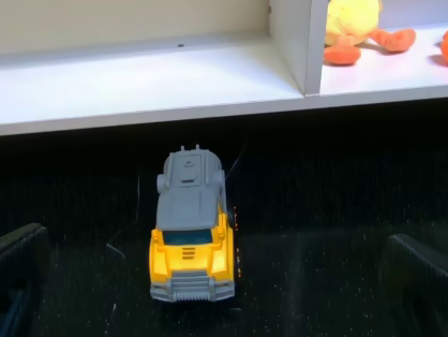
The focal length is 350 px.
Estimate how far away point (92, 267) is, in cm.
27.9
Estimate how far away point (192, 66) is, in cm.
37.1
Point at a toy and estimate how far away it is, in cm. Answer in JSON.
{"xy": [191, 242], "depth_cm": 22.4}
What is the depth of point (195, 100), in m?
0.307
